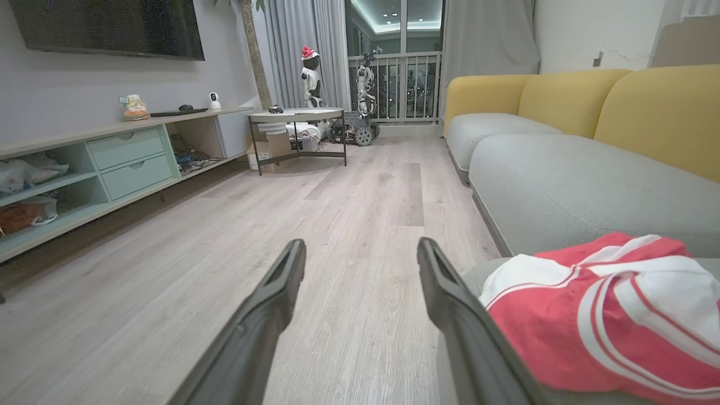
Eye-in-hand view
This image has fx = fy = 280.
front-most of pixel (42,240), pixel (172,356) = Pixel (172,356)
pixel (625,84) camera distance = 4.2 feet
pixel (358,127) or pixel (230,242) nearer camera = Pixel (230,242)
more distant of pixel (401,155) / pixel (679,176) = Pixel (401,155)
